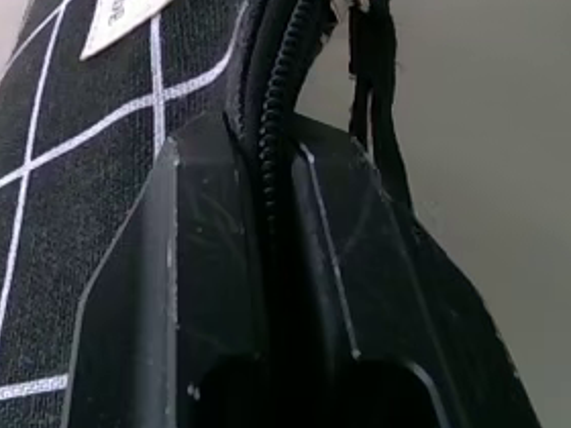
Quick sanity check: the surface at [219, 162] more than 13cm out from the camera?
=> no
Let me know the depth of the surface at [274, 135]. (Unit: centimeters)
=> 8.4cm
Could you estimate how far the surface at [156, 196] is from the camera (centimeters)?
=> 7.4cm
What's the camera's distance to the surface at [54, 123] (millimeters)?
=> 149mm
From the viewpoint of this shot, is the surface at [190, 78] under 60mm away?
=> no
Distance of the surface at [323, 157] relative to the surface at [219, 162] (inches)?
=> 0.4in
